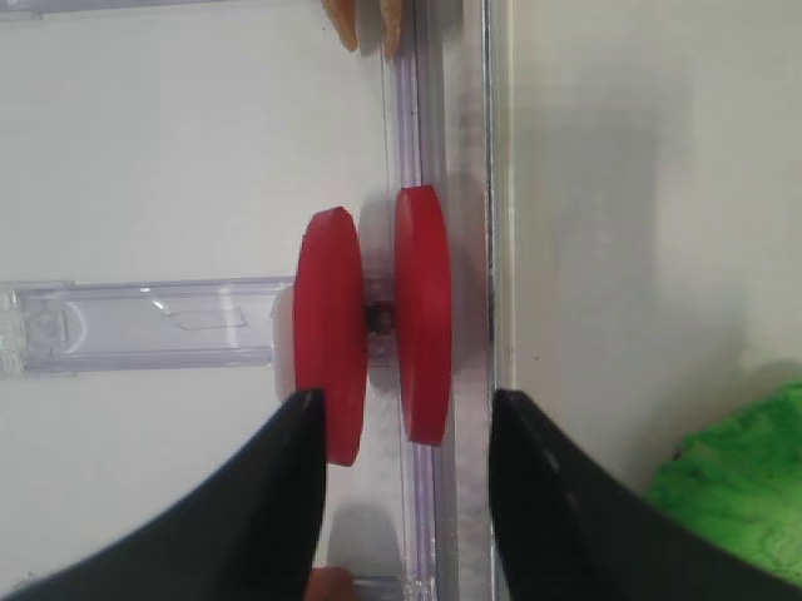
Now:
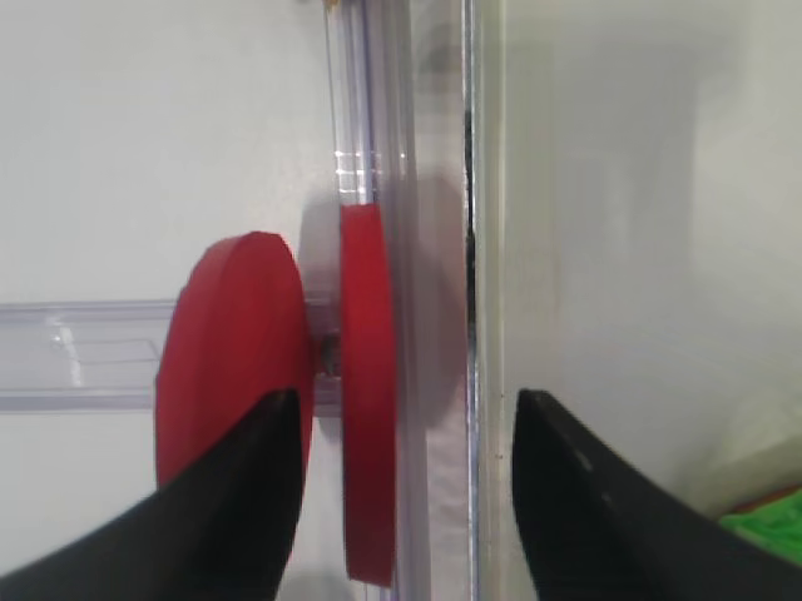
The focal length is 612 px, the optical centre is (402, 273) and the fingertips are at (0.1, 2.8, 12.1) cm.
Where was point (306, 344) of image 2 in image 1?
[363, 310]
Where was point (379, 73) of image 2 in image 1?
[423, 107]
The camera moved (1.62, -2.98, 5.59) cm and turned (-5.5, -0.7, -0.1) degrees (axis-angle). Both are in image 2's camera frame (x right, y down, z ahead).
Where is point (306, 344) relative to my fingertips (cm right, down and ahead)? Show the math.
In image 1: (363, 310)
Lens distortion: small
Corrected for the turn = (363, 310) rotated by (5.5, 0.7, 0.1) degrees = (371, 251)
Disparity in y = 251 - 344 = -93 px
Pixels from centre = 251 - 273 = -22 px
Depth = (focal length × move down - pixels from centre × move ahead) / disparity = (612 × (-2.98) - (-22) × 5.59) / (-93) = (-1823.76 - (-122.98)) / (-93) = -1700.78 / (-93) = 18.3 cm
Right of the camera = (x - centre x) × depth / focal length = (306 - 402) × 18.3 / 612 = -2.9 cm
Down from the camera = (y - centre y) × depth / focal length = (344 - 273) × 18.3 / 612 = 2.1 cm
From the fingertips = (right, down, depth) - fingertips = (-2.9, 2.1, 18.3) - (0.1, 2.8, 12.1) = (-3.0, -0.7, 6.2) cm
Between the fingers? no
